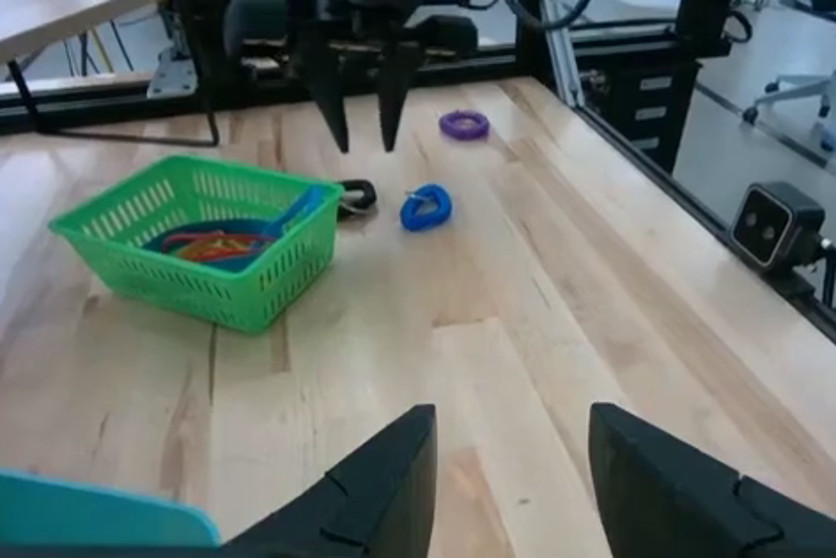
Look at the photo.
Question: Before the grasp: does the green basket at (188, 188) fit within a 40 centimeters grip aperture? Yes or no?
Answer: yes

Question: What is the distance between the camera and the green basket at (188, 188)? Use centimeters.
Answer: Depth: 43.1 centimeters.

